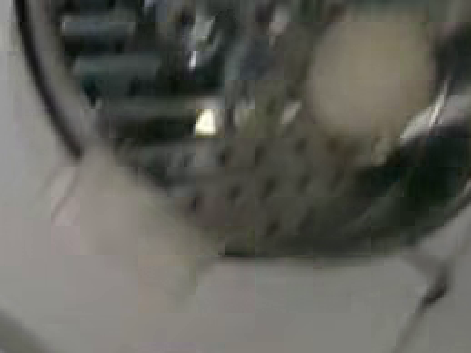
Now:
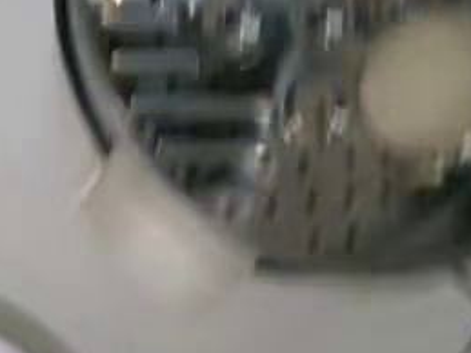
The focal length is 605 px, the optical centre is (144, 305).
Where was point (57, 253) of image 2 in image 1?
[32, 255]
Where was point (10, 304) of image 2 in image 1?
out of view
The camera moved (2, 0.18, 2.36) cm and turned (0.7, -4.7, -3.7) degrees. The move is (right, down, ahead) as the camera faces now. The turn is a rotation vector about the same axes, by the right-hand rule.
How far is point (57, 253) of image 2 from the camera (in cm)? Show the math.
Same point in image 1: (32, 255)
Lens distortion: small
Without the rotation = (32, 255) rotated by (-0.7, 4.7, 3.7) degrees = (86, 258)
Disparity in x = 86 - 57 = 29 px
Pixels from centre = 86 - 144 = -58 px
Depth = (focal length * move right - pixels from centre * move ahead) / disparity = (605 * 2 - (-58) * 2.36) / 29 = (1210 - (-136.88)) / 29 = 1346.88 / 29 = 46.4 cm
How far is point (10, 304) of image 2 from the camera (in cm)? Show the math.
Same point in image 1: out of view, so can't triangulate
Depth by eye: about 46.1 cm
